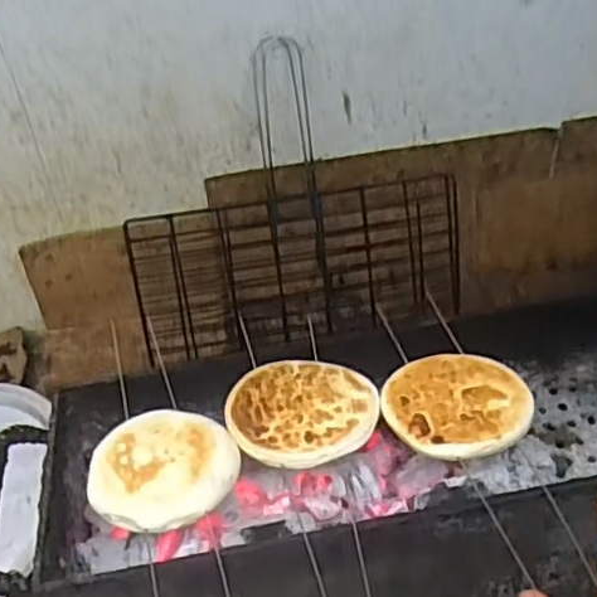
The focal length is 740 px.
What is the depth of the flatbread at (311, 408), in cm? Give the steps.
Endpoints: (223, 414), (380, 414)
Actual span ≈ 12.3 cm
Span in the image = 380 − 223 = 157 px
Distance from the camera = focal length × actual span ÷ span in the image = 740 × 12.3 ÷ 157 = 58.0 cm
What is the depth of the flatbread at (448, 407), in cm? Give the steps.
Endpoints: (380, 407), (535, 407)
Actual span ≈ 12.1 cm
Span in the image = 535 − 380 = 155 px
Distance from the camera = focal length × actual span ÷ span in the image = 740 × 12.1 ÷ 155 = 57.8 cm
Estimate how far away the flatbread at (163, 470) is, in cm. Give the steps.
Endpoints: (88, 470), (240, 470)
Actual span ≈ 11.4 cm
Span in the image = 240 − 88 = 152 px
Distance from the camera = focal length × actual span ÷ span in the image = 740 × 11.4 ÷ 152 = 55.5 cm
